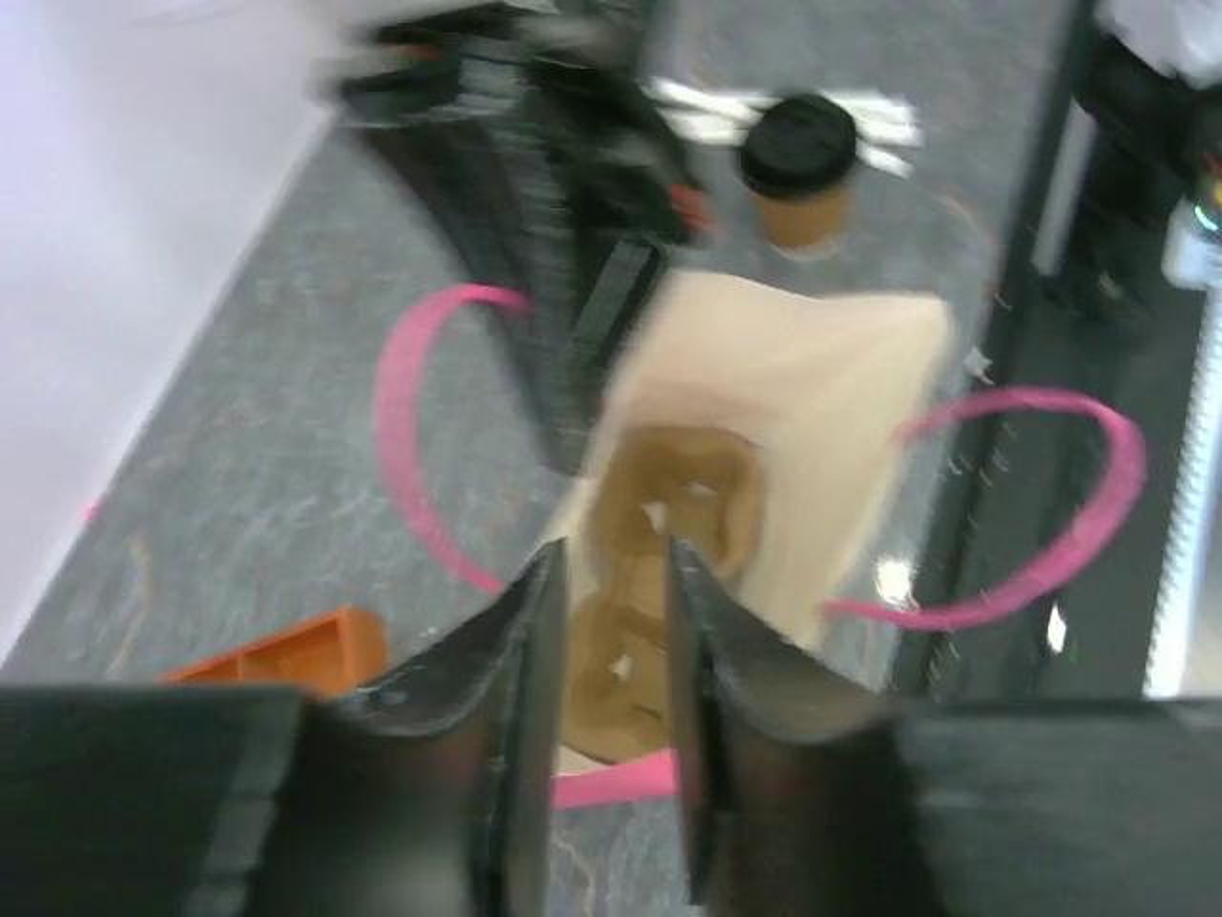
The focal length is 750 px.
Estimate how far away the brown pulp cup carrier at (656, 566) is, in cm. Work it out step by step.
Actual span ≈ 22.7 cm
Edges: (578, 750), (715, 430)
Span in the image = √((715 - 578)² + (750 - 430)²) = 348 px
Depth = focal length · actual span / span in the image = 750 · 22.7 / 348 = 48.9 cm
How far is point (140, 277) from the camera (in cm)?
70.1
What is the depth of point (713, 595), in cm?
10.9
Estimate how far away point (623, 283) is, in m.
0.242
